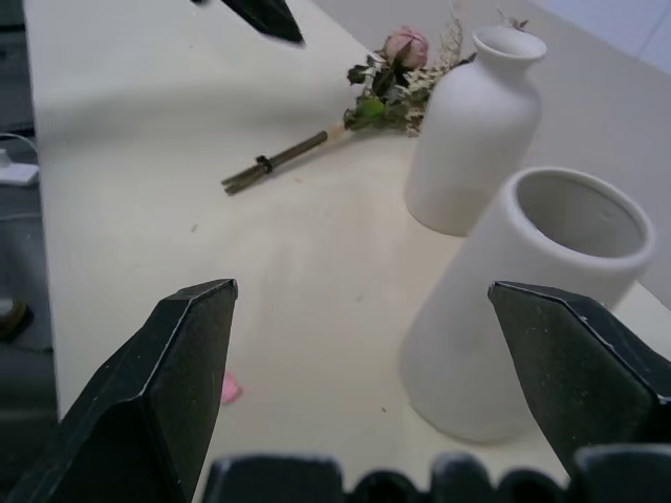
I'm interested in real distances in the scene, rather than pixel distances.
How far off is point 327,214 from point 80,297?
189mm

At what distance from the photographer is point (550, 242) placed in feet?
0.49

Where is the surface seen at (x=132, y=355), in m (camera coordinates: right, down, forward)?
(-0.030, 0.016, 0.063)

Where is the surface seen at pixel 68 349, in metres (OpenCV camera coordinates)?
(-0.156, 0.059, 0.245)

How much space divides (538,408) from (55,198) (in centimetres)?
36.0

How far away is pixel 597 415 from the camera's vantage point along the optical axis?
0.07 meters

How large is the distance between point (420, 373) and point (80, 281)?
0.749ft

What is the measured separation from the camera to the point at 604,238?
0.17m

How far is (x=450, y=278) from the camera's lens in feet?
0.66

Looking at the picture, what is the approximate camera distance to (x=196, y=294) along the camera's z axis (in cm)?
8.0

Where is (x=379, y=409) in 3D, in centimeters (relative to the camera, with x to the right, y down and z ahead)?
(2.9, 9.2, 24.0)

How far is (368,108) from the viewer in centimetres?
40.6

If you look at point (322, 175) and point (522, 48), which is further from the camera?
point (322, 175)

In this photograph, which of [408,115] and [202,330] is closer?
[202,330]

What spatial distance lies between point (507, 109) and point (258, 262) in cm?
19.8

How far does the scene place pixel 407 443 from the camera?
0.23 metres

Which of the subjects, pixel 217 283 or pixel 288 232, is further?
pixel 288 232

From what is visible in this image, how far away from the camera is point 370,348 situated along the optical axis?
0.874 feet

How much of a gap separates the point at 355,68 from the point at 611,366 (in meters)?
0.42

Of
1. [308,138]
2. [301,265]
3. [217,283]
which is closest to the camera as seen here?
[217,283]

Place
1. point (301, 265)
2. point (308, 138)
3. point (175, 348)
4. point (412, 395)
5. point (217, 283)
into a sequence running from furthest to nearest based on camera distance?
point (308, 138) → point (301, 265) → point (412, 395) → point (217, 283) → point (175, 348)

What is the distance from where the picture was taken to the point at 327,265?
309 millimetres
